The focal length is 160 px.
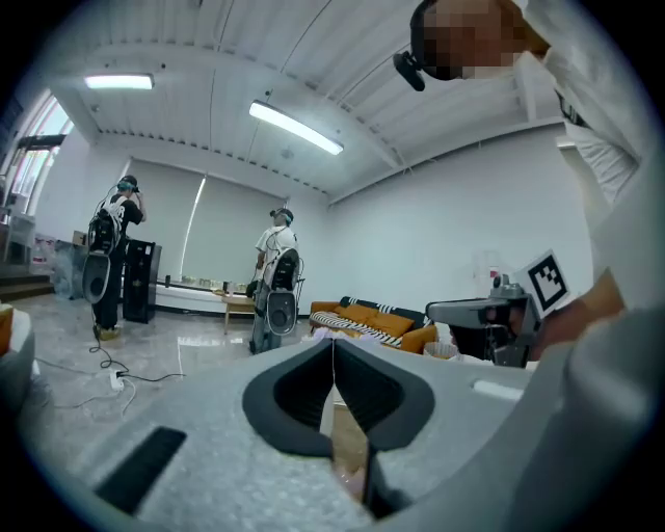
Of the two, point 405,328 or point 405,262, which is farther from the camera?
point 405,262

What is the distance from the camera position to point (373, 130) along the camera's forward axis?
178.3cm

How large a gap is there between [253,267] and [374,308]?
2524mm

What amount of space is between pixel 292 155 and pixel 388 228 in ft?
6.118

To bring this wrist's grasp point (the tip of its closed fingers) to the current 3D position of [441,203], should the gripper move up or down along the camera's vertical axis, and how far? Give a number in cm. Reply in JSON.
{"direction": "up", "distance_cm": 86.3}

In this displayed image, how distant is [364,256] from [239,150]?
3.072m

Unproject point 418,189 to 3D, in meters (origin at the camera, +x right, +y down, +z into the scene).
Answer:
(1.283, -1.117, 2.093)

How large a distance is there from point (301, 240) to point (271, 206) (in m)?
1.041

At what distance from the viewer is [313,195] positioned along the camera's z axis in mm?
3632

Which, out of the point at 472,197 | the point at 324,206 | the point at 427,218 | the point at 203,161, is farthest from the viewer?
the point at 324,206

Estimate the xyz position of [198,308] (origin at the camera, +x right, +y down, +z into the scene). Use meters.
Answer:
(-2.450, 0.823, 2.279)

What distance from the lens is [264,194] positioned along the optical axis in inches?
124.50

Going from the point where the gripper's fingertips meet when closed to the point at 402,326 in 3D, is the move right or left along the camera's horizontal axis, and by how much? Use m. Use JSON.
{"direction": "right", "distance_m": 0.814}

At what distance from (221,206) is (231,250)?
93.5 centimetres

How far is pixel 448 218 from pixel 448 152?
1073 millimetres

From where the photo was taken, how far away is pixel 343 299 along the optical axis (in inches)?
115.06

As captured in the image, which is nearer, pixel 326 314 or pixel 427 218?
pixel 427 218

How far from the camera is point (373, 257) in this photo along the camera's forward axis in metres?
2.648

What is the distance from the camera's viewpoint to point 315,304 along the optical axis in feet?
8.579

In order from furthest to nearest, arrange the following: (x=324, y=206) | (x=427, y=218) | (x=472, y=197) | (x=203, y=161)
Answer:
(x=324, y=206)
(x=203, y=161)
(x=427, y=218)
(x=472, y=197)

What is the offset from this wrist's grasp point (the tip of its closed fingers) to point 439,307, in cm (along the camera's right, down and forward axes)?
(13.4, 0.6, 7.5)

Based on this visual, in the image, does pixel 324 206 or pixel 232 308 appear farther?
pixel 324 206

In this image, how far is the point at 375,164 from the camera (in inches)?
97.78

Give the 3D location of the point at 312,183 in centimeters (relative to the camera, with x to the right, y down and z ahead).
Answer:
(-49.5, -183.3, 336.3)

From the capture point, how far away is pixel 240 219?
9.548 ft

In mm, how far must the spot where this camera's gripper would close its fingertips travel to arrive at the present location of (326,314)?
2516

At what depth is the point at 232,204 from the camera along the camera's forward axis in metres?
2.789
